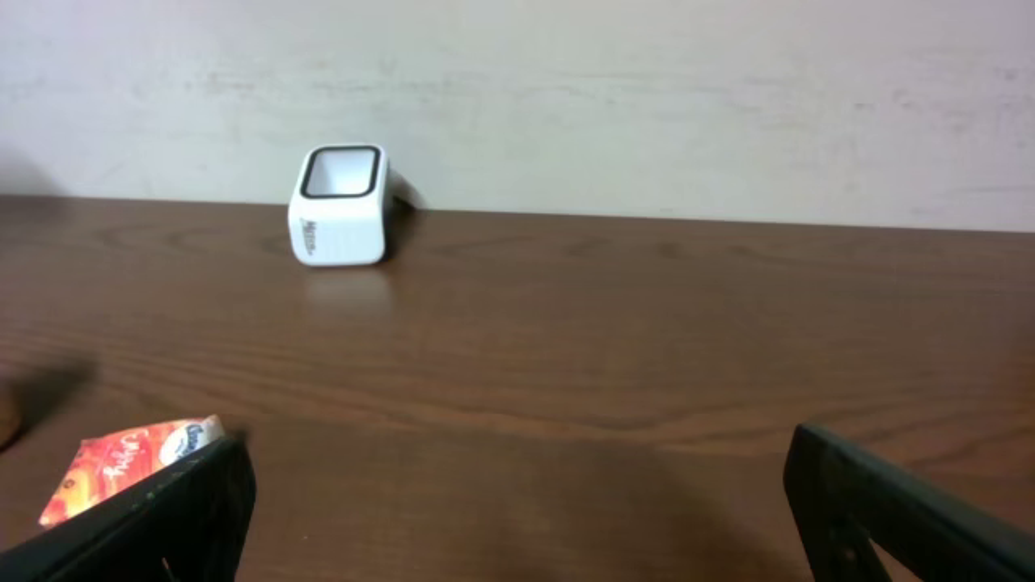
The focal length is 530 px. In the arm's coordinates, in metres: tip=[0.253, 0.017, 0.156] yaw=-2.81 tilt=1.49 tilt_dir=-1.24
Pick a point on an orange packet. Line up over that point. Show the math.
Orange packet: pixel (120, 458)
Spot straight below the gripper: below the image
Gap right in the image ≈ -0.208 m
Gap up in the image ≈ 0.128 m
Image right, in the arm's axes = (cos(yaw), sin(yaw)) = (cos(-2.81), sin(-2.81)) = (-0.946, -0.326)
Image up, in the arm's axes = (-sin(yaw), cos(yaw)) = (0.326, -0.946)
Move = gap right × image right + gap up × image up = -0.208 × (-0.946, -0.326) + 0.128 × (0.326, -0.946) = (0.238, -0.053) m
Goal = tip + move = (0.253, 0.017) + (0.238, -0.053) = (0.491, -0.036) m
Length of the move = √(0.238² + (-0.053)²) = 0.244 m
Already lined up (within 0.02 m)? 0.244 ≥ 0.02, so no
